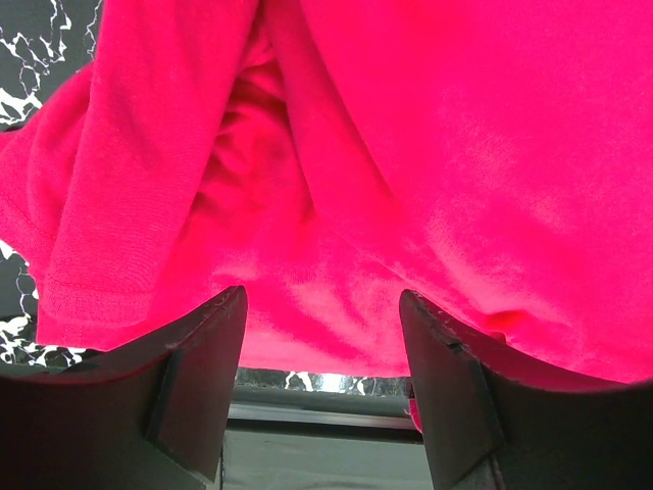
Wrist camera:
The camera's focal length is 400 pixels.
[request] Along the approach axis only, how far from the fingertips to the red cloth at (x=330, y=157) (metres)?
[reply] 0.055 metres ahead.
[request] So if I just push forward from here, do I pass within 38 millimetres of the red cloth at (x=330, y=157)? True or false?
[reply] true
